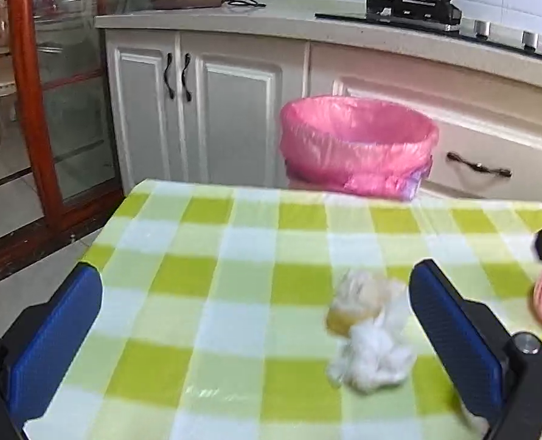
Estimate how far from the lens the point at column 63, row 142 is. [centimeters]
125.0 cm
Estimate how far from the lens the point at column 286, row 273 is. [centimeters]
36.2 cm
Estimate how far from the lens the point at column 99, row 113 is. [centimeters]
135.2 cm
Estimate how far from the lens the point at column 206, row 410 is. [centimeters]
23.8 cm
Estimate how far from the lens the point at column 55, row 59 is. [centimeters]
108.4 cm
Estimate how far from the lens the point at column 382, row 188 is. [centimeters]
47.3 cm
